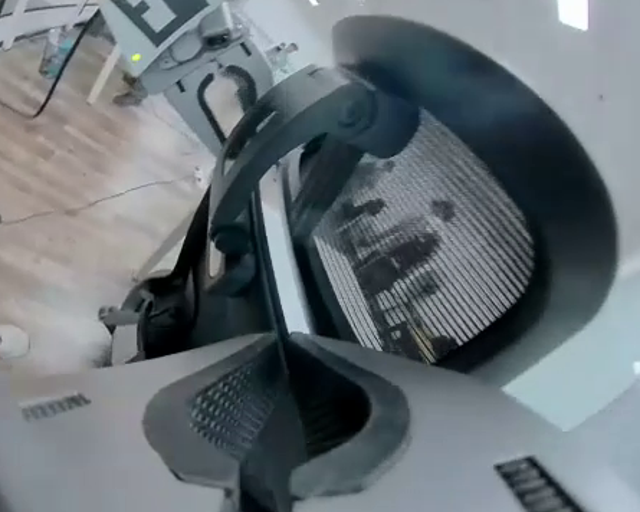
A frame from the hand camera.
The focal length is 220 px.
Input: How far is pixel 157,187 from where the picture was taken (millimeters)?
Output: 1155 millimetres
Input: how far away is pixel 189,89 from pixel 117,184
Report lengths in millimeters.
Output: 1327 millimetres
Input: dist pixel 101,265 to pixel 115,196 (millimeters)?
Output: 439 millimetres
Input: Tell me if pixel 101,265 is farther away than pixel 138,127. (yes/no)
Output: No
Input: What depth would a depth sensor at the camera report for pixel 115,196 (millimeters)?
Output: 875 millimetres
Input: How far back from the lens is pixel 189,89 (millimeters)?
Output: 139 millimetres
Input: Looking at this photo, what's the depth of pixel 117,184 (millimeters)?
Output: 898 millimetres
